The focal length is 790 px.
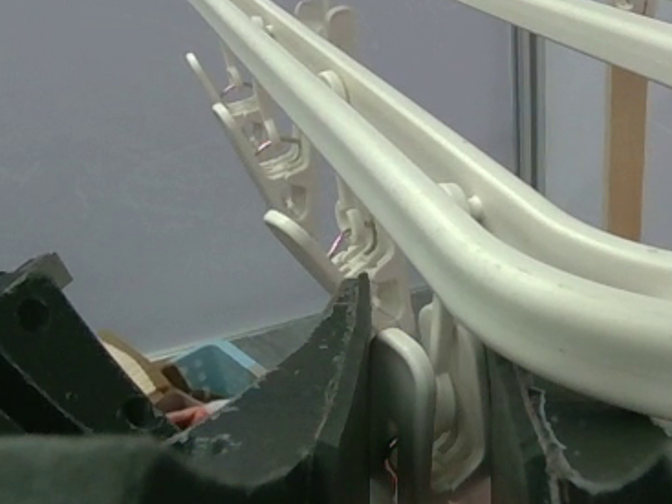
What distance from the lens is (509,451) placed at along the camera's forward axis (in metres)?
0.072

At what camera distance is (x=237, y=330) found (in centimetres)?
93.1

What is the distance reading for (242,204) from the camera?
91.9cm

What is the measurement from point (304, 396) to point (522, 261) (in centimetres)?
3.0

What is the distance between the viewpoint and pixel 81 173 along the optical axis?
0.862 metres

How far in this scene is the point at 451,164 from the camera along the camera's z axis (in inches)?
5.31

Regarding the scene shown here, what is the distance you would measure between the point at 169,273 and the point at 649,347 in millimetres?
889

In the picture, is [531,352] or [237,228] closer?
[531,352]

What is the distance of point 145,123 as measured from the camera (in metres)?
0.852

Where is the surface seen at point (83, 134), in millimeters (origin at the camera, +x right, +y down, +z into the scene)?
(-254, -121, 843)

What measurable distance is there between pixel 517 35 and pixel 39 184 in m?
0.540

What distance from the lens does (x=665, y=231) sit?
2.380 feet

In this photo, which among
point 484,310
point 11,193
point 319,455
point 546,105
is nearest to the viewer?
point 319,455

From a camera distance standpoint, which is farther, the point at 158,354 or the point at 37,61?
the point at 158,354

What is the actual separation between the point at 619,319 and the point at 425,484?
0.050m

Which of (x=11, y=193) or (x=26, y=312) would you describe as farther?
(x=11, y=193)

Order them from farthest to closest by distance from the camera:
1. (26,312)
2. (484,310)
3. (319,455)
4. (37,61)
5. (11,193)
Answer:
(11,193), (37,61), (26,312), (484,310), (319,455)

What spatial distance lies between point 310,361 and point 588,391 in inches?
1.40

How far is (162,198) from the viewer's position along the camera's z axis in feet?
2.940

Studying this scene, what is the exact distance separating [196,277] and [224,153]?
6.17 inches

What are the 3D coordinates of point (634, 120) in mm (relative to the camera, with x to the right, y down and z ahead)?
(183, -80, 461)

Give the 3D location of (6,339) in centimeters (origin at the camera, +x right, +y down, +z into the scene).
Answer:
(-6.9, 1.8, 18.1)

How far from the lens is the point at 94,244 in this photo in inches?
35.55
